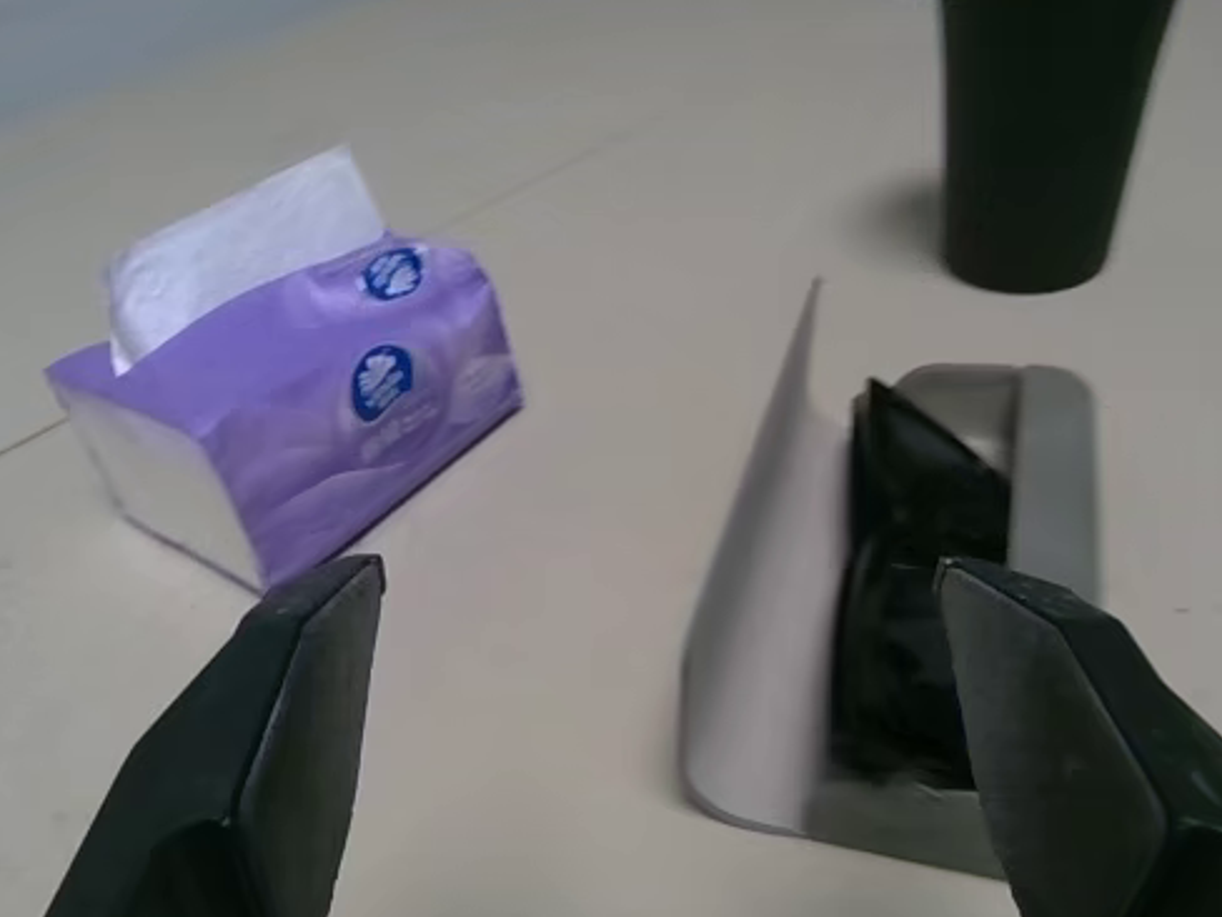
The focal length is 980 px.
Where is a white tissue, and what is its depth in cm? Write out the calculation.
Location: (309, 214)
Edges: (206, 212), (247, 290)
Size in the image = √((247 - 206)² + (290 - 212)²) = 88 px
Physical size ≈ 2.6 cm
Distance from the camera = focal length × physical size / size in the image = 980 × 2.6 / 88 = 29.0 cm
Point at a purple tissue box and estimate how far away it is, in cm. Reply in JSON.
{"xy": [266, 434], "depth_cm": 27.3}
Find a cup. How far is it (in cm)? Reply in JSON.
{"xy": [1050, 26], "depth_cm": 29.2}
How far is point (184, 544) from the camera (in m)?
0.318
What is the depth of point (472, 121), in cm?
62.1
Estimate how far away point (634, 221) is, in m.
0.464
